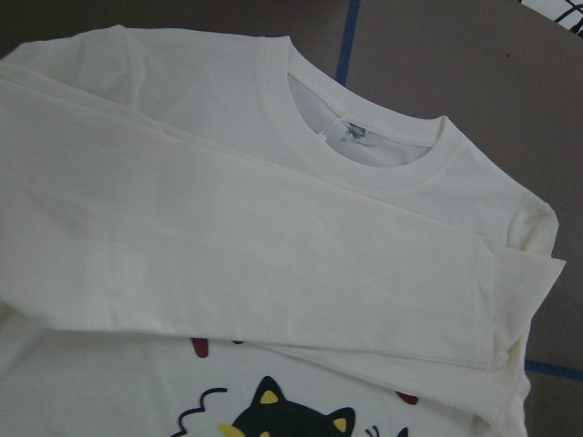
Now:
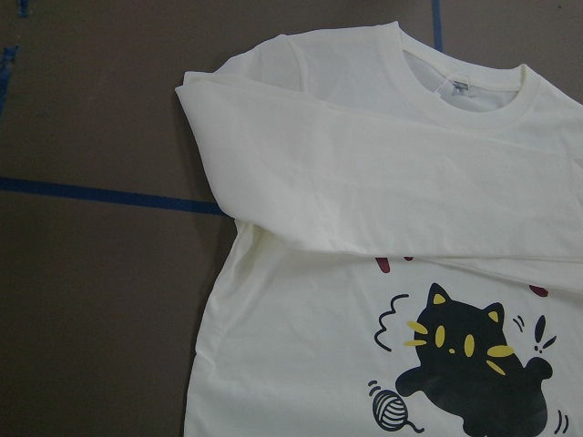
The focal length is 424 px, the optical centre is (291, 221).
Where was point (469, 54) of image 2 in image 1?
[377, 92]
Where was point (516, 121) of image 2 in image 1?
[419, 182]
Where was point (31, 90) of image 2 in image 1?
out of view
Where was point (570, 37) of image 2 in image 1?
[509, 92]
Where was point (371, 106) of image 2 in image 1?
[228, 138]
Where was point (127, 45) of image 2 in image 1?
out of view
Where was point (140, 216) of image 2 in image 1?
out of view
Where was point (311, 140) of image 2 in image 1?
[130, 171]
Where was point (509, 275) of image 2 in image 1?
[368, 378]
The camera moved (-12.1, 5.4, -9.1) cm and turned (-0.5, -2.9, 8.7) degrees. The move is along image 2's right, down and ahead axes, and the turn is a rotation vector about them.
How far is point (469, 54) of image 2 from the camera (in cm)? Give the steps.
In image 1: (377, 92)
Lens distortion: small
With the camera's turn undone = (377, 92) rotated by (0.5, 2.9, -8.7) degrees = (379, 73)
Disparity in x = 379 - 469 = -90 px
Pixels from centre = 379 - 291 = 88 px
Depth = (focal length * move right - pixels from centre * move ahead) / disparity = (424 * (-12.1) - 88 * (-9.1)) / (-90) = (-5130.4 - (-800.8)) / (-90) = -4329.6 / (-90) = 48.1 cm
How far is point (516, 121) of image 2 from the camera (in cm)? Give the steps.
In image 1: (419, 182)
Lens distortion: small
With the camera's turn undone = (419, 182) rotated by (0.5, 2.9, -8.7) degrees = (435, 157)
Disparity in x = 435 - 516 = -81 px
Pixels from centre = 435 - 291 = 144 px
Depth = (focal length * move right - pixels from centre * move ahead) / disparity = (424 * (-12.1) - 144 * (-9.1)) / (-81) = (-5130.4 - (-1310.4)) / (-81) = -3820 / (-81) = 47.2 cm
